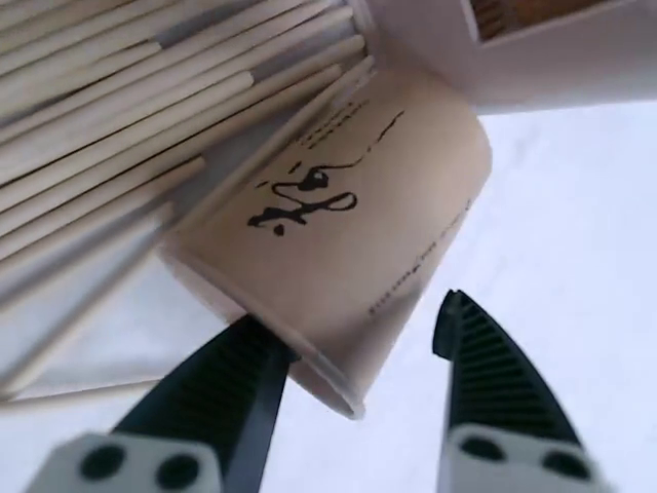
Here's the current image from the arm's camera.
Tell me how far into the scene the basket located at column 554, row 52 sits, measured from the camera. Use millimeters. 107 millimeters.
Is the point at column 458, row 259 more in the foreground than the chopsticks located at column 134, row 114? No.
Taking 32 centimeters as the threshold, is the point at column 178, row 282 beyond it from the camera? No.
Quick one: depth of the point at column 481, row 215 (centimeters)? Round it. 20 centimeters.
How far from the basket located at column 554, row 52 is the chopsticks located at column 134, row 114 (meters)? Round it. 0.12 meters.
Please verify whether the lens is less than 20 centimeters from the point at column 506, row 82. Yes.
